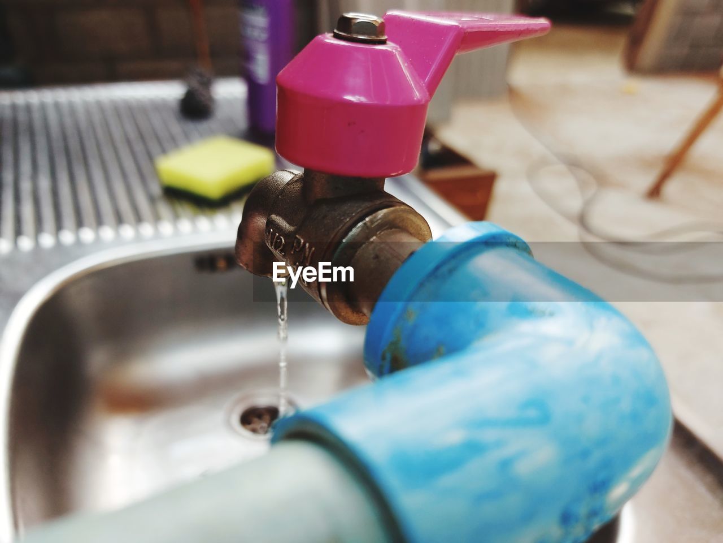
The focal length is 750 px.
> Please tell me the depth of pixel <424, 346> as seen from the camera. Give it in centimetres.
About 28.3 cm
> Nearer to camera: pixel <548, 361>, or pixel <95, 296>?
Pixel <548, 361>
> Can you measure the green sponge at <214, 167> to pixel <548, 361>, in centimetres?
About 37.7 cm
> Can you tell if the green sponge at <214, 167> is more than 100 cm away from the camera?
No
> Is pixel <212, 399> nearer than 30 cm to the camera or not?
No
